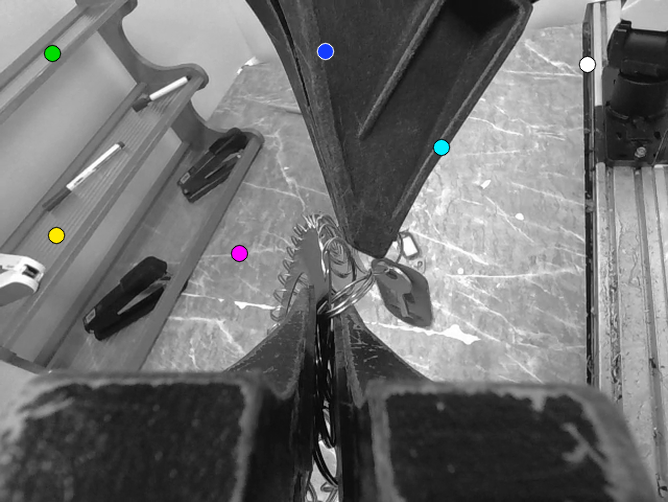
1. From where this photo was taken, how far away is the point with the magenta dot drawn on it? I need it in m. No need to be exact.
About 0.63 metres
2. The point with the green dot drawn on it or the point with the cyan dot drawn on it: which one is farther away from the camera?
The point with the green dot drawn on it
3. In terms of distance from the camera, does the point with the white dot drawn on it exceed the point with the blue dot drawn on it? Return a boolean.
True
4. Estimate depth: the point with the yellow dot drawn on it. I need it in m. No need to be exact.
About 0.54 metres
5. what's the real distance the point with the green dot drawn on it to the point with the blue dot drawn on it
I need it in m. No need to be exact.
About 0.60 metres
